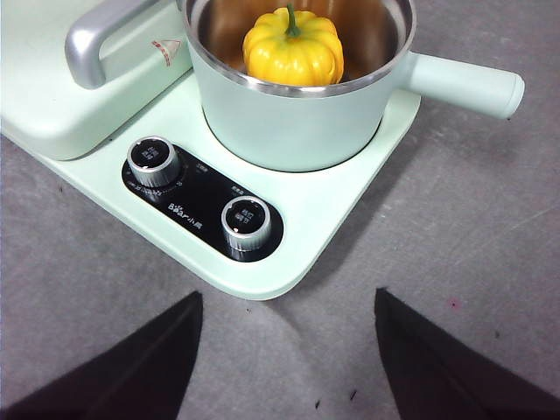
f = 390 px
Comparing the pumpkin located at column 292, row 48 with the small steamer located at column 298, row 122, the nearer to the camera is the small steamer.
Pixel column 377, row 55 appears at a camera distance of 29.8 cm.
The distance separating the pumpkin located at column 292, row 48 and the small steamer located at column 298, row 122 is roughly 7.9 cm.
